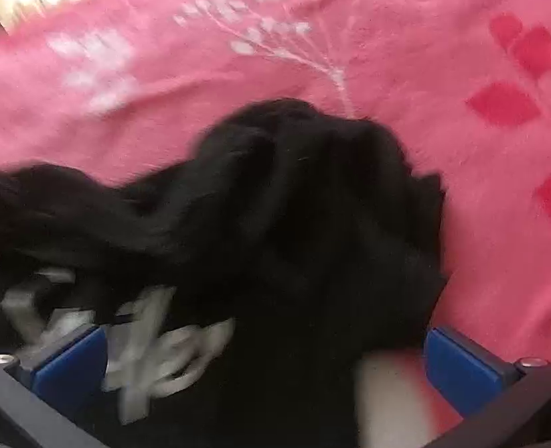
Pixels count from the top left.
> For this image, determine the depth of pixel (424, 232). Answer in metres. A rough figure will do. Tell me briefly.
Pixel (424, 232) sits 0.25m from the camera.
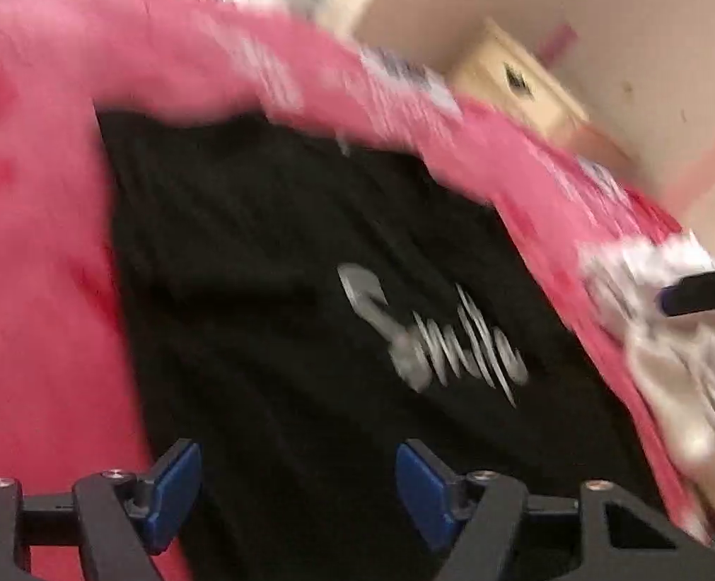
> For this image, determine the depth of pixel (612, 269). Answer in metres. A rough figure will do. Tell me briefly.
Pixel (612, 269) sits 0.65m from the camera.
